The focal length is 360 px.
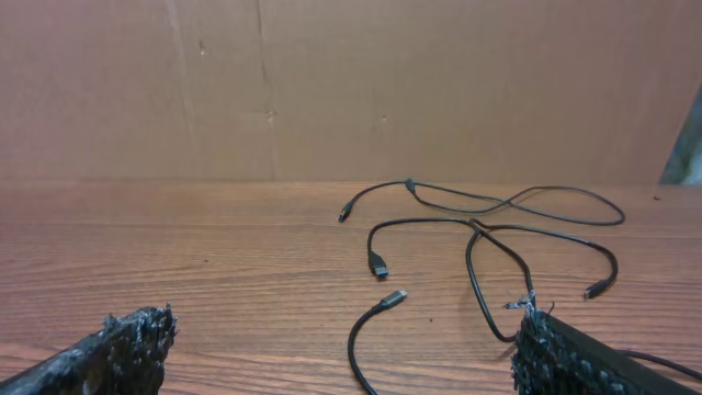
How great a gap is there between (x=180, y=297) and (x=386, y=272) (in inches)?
8.67

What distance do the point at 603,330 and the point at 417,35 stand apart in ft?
1.446

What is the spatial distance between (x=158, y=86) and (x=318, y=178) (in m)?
0.311

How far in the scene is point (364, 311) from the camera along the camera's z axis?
0.350 m

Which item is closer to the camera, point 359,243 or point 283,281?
point 283,281

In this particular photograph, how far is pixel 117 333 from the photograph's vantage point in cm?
7.3

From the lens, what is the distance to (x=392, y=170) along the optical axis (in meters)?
0.628

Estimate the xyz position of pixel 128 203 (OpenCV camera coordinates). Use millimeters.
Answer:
(-355, 13, 574)

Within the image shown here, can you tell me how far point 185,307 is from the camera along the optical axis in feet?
1.176

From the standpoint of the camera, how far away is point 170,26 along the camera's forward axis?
1.821ft

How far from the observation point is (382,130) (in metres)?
0.599

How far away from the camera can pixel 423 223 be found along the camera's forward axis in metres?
0.501

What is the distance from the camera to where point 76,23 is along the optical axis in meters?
0.562

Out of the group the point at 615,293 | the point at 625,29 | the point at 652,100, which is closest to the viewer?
the point at 615,293

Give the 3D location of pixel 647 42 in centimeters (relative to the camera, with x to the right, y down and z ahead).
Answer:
(43.5, -22.3, 51.2)

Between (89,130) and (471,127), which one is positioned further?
(89,130)

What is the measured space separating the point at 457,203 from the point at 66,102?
0.691 metres

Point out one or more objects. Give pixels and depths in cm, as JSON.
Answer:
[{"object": "brown cardboard wall", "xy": [351, 89], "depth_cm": 57.5}, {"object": "silver-tipped plug", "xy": [392, 296], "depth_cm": 36.1}]
